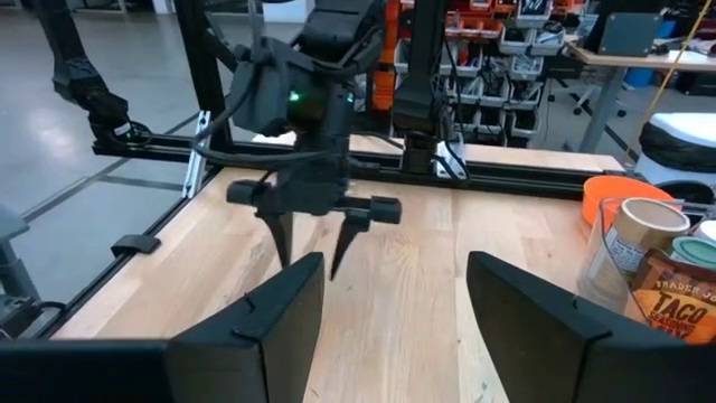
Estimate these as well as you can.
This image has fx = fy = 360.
- quick one: wrist camera frame, up or down for the fingers to point at the orange-brown packet
- Down
- The orange-brown packet, left or right of the fingertips, and how much?
- 25.0 centimeters right
- Would the hand remain short of the orange-brown packet following a 6.6 centimeters forward move along its axis? Yes or no?
- Yes
